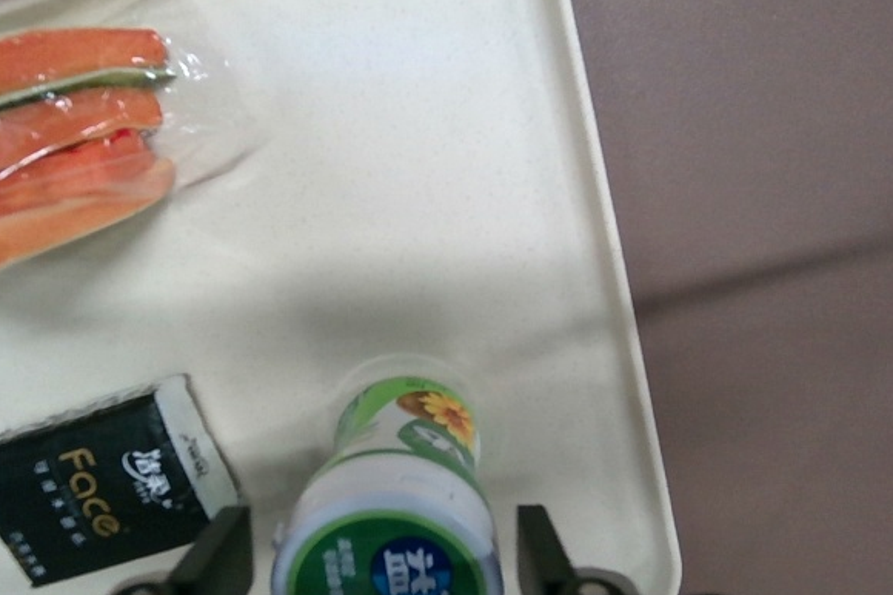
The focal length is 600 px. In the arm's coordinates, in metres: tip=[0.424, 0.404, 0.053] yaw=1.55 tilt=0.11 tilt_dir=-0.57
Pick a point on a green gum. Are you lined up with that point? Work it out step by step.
Green gum: at (388, 541)
Where the gripper would land: (388, 522)
Error right in the image: about 0.003 m
Error up in the image: about 0.010 m (measured in the arm's xy plane; from this camera angle, the point appears below the landing spot)
Image right, in the arm's axes = (cos(yaw), sin(yaw)) = (cos(1.55), sin(1.55)) = (0.021, 1.000)
Image up, in the arm's axes = (-sin(yaw), cos(yaw)) = (-1.000, 0.021)
Move = error right * image right + error up * image up = 0.003 * (0.021, 1.000) + 0.010 * (-1.000, 0.021) = (-0.010, 0.003) m
New position = tip + move = (0.424, 0.404) + (-0.010, 0.003) = (0.414, 0.407) m
Distance to move = sqrt((-0.010)^2 + 0.003^2) = 0.010 m
Lined up (within 0.02 m)? 0.010 < 0.02, so yes
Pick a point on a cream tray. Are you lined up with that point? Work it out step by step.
Cream tray: at (434, 181)
Where the gripper would land: (388, 522)
Error right in the image: about 0.010 m
Error up in the image: about 0.087 m
Image right, in the arm's axes = (cos(yaw), sin(yaw)) = (cos(1.55), sin(1.55)) = (0.021, 1.000)
Image up, in the arm's axes = (-sin(yaw), cos(yaw)) = (-1.000, 0.021)
Move = error right * image right + error up * image up = 0.010 * (0.021, 1.000) + 0.087 * (-1.000, 0.021) = (-0.087, 0.012) m
New position = tip + move = (0.424, 0.404) + (-0.087, 0.012) = (0.337, 0.416) m
Distance to move = sqrt((-0.087)^2 + 0.012^2) = 0.088 m
Lined up (within 0.02 m)? 0.088 >= 0.02, so no
